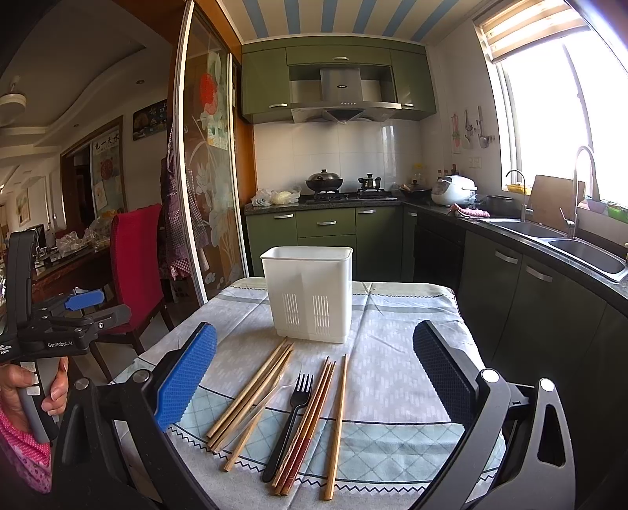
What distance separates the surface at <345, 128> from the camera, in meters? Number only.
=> 2.125
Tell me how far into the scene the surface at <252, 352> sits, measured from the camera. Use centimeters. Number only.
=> 39.3
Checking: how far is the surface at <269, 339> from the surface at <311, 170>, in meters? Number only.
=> 2.087
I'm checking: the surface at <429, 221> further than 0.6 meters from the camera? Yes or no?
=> yes
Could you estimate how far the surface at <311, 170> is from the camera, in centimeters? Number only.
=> 224.9
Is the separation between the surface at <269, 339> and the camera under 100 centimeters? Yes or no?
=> yes
